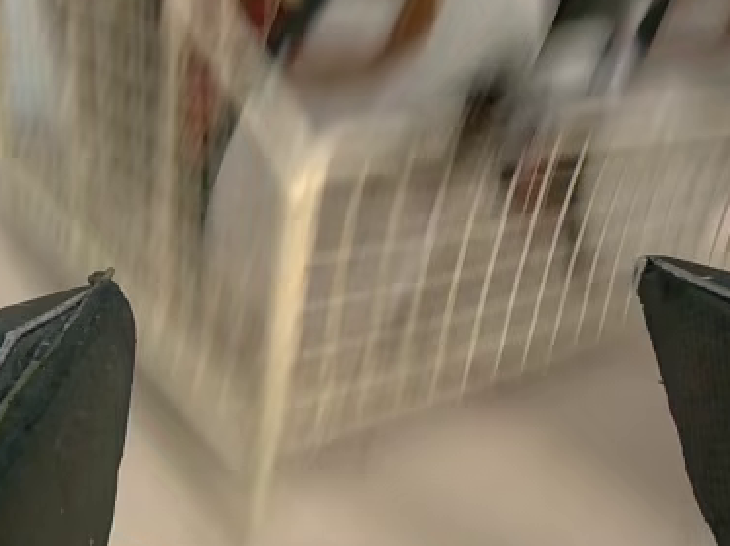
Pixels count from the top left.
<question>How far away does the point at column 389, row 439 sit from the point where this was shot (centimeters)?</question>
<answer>23.9 centimeters</answer>
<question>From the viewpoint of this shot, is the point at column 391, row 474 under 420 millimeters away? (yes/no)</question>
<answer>Yes</answer>
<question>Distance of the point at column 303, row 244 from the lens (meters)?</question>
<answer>0.157 meters</answer>
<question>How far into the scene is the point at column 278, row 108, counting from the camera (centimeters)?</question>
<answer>16.0 centimeters</answer>
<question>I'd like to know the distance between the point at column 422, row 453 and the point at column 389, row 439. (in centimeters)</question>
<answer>1.1 centimeters</answer>
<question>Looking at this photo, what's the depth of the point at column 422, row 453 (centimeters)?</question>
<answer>23.6 centimeters</answer>
